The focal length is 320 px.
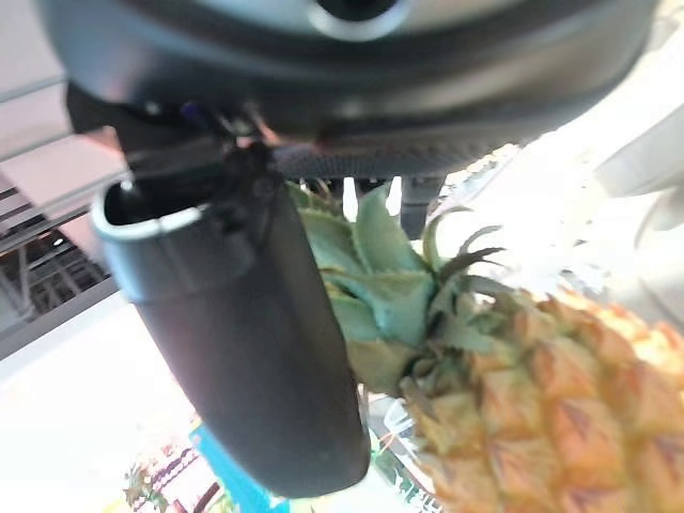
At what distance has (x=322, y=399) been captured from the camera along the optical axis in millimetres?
80

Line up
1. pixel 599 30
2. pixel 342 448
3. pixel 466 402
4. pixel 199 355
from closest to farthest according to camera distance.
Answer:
pixel 599 30
pixel 199 355
pixel 342 448
pixel 466 402

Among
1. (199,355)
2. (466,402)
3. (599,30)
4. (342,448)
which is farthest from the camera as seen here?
(466,402)

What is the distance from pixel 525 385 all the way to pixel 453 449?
0.04 meters

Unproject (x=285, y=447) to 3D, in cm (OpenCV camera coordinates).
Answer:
(-1.4, 4.7, 8.3)

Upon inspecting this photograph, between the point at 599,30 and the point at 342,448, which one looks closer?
the point at 599,30

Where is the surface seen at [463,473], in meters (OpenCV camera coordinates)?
(0.047, 0.078, 0.120)

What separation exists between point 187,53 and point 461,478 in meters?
0.15

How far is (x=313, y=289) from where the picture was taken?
0.242 feet

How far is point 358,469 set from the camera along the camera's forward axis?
0.320 ft

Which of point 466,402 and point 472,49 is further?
point 466,402

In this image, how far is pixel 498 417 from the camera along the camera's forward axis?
112 mm

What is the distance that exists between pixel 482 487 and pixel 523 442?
25 millimetres

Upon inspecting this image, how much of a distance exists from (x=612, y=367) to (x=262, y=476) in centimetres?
12.2

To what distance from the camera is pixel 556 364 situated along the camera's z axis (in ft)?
0.37

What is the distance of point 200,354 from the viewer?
6.8 centimetres

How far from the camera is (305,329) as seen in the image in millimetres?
72

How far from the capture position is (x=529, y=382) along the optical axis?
0.374 feet

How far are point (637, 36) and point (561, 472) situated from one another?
4.79 inches

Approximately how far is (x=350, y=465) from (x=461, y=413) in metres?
0.05

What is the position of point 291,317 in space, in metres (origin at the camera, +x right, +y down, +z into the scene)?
(-0.010, 0.011, 0.069)

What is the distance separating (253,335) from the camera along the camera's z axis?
66 millimetres

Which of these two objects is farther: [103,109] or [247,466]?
[247,466]
